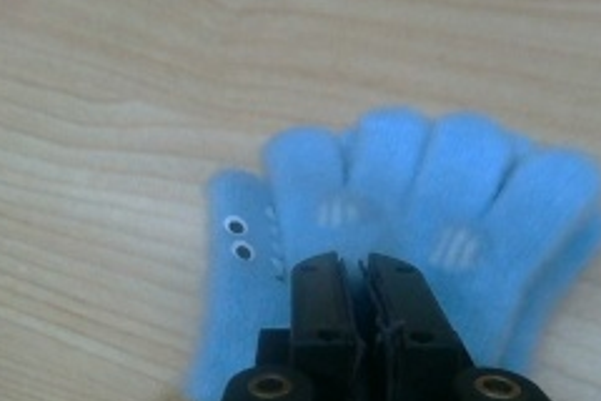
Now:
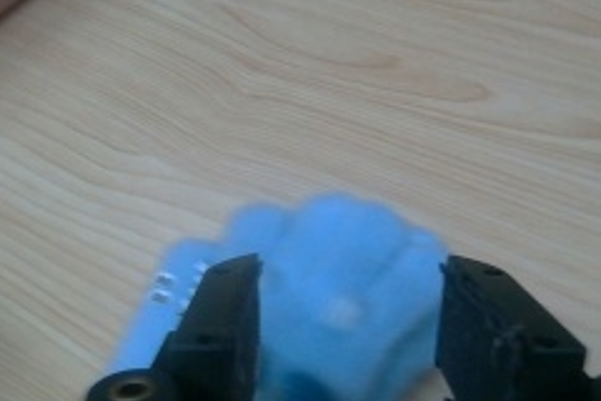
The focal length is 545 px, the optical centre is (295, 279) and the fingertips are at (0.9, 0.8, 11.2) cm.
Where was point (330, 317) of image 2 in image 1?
[446, 257]
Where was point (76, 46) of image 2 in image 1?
out of view
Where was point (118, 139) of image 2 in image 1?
[89, 87]
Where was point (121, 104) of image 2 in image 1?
[80, 44]
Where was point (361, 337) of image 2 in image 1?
[488, 272]
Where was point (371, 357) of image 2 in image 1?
[509, 292]
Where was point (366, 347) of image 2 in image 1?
[500, 281]
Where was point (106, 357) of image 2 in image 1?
[158, 355]
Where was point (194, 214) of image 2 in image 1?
[211, 161]
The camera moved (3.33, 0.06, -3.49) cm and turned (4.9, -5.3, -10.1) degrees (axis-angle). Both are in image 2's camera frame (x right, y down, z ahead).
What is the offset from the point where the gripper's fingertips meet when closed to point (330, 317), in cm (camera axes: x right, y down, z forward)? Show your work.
Same point in image 1: (446, 257)
Lens distortion: small
With the camera's turn undone = (446, 257) rotated by (-4.9, 5.3, 10.1) degrees = (499, 336)
Shift in x = 499 − 330 = 169 px
Pixels from centre = 499 − 295 = 204 px
Depth = (focal length × move right − pixels from centre × move ahead) / shift = (545 × 3.33 − 204 × (-3.49)) / 169 = (1814.85 − (-711.96)) / 169 = 2526.81 / 169 = 15.0 cm
Right of the camera = (x − centre x) × depth / focal length = (330 − 295) × 15.0 / 545 = 1.0 cm
Down from the camera = (y − centre y) × depth / focal length = (317 − 279) × 15.0 / 545 = 1.0 cm
From the fingertips = (right, down, depth) − fingertips = (1.0, 1.0, 15.0) − (0.9, 0.8, 11.2) = (0.1, 0.2, 3.8) cm
Between the fingers? no
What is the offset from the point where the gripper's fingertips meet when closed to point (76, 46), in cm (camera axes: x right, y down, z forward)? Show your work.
Same point in image 1: out of view, so can't triangulate
Estimated depth ≈ 26.4 cm
Right of the camera = (x − centre x) × depth / focal length = (76 − 295) × 26.4 / 545 = -10.6 cm
Down from the camera = (y − centre y) × depth / focal length = (46 − 279) × 26.4 / 545 = -11.3 cm
From the fingertips = (right, down, depth) − fingertips = (-10.6, -11.3, 26.4) − (0.9, 0.8, 11.2) = (-11.5, -12.1, 15.2) cm
Between the fingers? no
